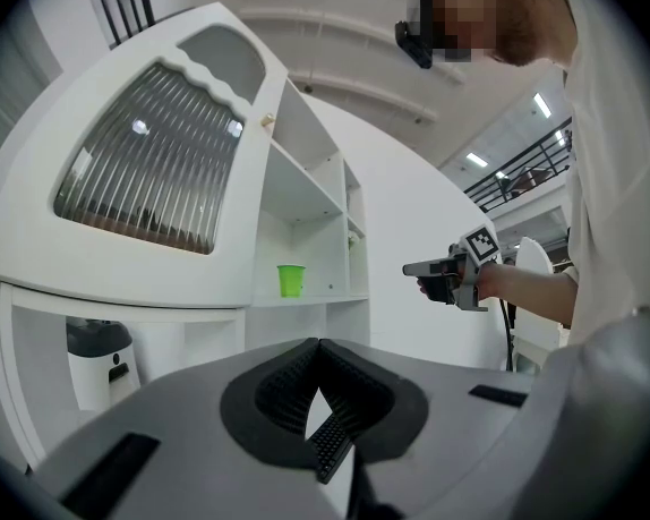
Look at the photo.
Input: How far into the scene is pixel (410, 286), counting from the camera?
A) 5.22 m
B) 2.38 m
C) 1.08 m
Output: C
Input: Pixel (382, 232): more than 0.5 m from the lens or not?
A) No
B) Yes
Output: B
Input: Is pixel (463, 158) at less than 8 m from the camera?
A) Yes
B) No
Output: A
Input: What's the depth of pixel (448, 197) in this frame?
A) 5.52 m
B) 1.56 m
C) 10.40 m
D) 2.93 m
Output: B
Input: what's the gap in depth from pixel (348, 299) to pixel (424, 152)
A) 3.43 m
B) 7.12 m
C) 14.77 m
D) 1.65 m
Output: A
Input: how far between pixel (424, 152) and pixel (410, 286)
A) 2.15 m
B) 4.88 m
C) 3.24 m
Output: B
